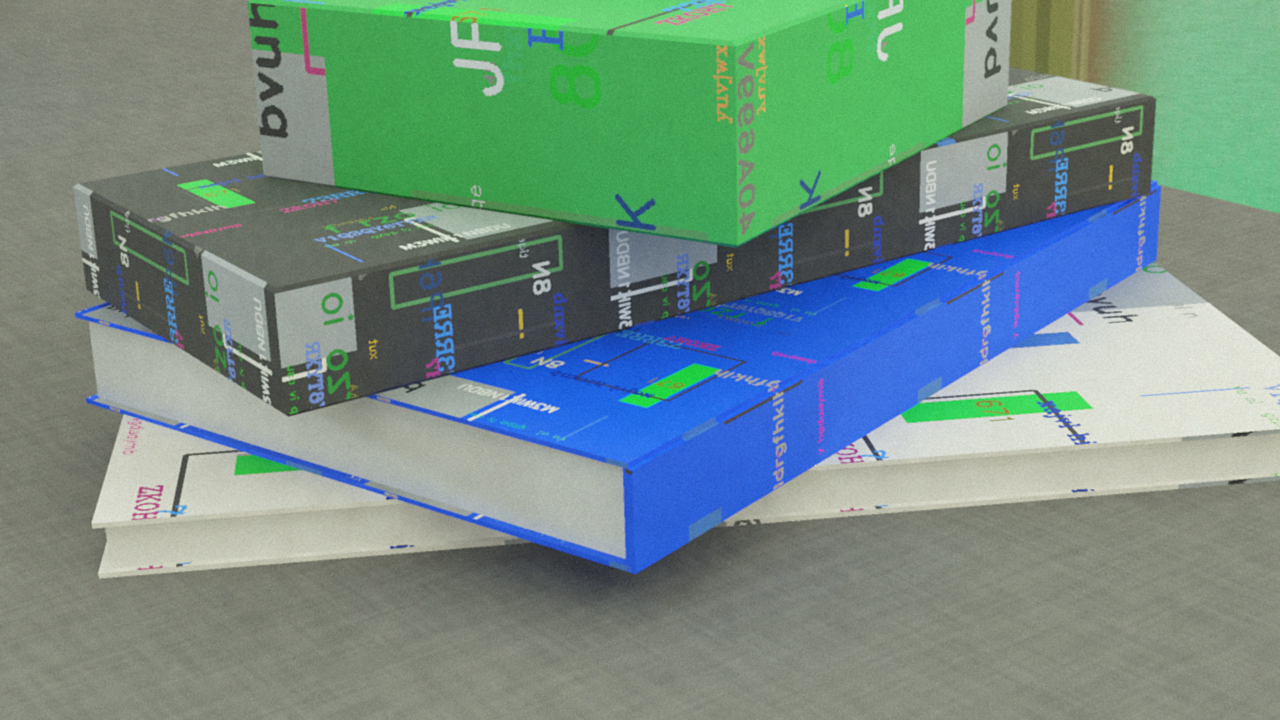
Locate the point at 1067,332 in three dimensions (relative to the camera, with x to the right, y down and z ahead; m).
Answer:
(0.094, -0.006, 0.437)

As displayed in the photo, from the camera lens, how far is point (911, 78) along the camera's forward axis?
0.41 metres

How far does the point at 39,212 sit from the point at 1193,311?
0.34m

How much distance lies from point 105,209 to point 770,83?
139 millimetres

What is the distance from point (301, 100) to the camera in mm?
397

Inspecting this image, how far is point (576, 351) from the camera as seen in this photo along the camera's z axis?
375mm

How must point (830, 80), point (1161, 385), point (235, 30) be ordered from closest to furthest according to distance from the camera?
point (830, 80) → point (1161, 385) → point (235, 30)

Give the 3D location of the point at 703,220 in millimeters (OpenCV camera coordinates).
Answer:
(11, -25, 355)

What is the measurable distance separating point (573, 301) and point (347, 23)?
0.07 meters

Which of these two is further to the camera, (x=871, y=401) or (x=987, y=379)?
(x=987, y=379)

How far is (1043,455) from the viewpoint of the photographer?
1.242 feet

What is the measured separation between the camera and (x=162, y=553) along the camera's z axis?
14.19 inches

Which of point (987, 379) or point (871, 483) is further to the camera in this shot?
point (987, 379)

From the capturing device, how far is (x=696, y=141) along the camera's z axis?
35.1cm

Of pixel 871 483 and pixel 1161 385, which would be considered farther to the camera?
pixel 1161 385

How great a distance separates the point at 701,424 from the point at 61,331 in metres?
0.22

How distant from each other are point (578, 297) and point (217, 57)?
48.5 centimetres

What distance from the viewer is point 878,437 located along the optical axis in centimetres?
38.3

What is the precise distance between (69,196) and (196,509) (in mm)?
283

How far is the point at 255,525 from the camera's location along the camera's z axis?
0.36 m

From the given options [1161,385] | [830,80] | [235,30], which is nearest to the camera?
[830,80]

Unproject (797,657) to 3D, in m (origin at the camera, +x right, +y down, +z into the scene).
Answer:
(0.026, 0.049, 0.324)

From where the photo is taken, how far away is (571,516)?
0.34 m
